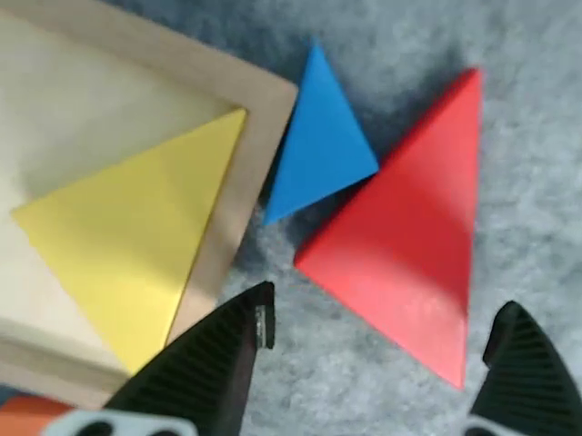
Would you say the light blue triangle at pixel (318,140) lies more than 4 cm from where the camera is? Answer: yes
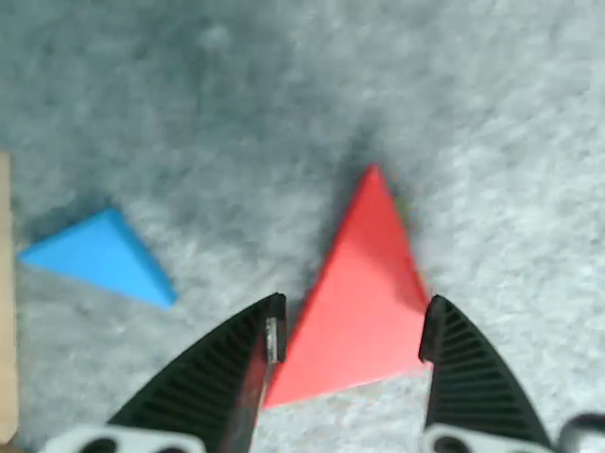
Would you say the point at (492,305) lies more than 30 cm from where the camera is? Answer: no
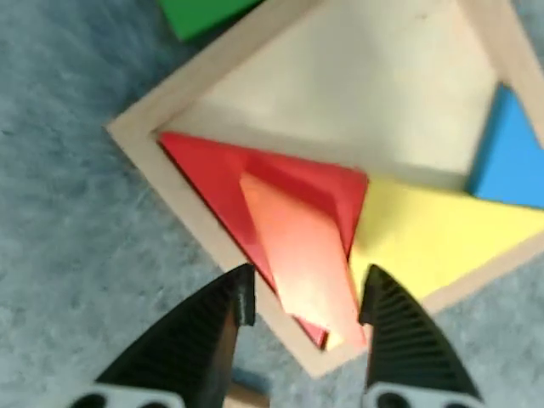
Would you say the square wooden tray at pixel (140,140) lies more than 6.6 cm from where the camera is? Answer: yes
